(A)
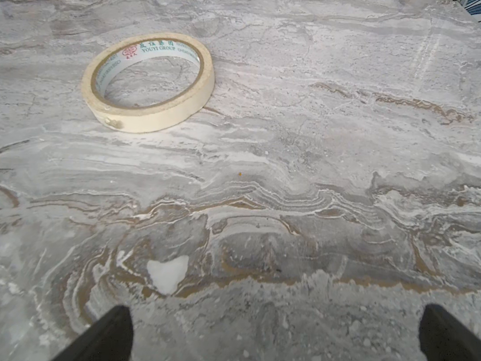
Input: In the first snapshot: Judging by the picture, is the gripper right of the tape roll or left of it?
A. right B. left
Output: A
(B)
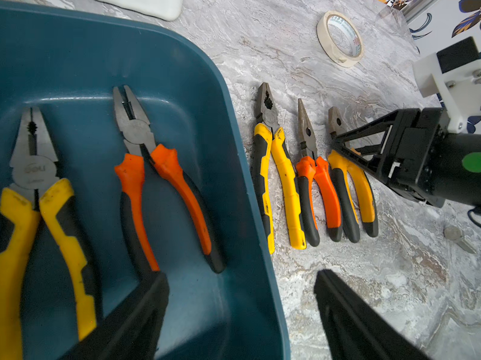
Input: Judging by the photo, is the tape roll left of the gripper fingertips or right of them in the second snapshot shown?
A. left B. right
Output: B
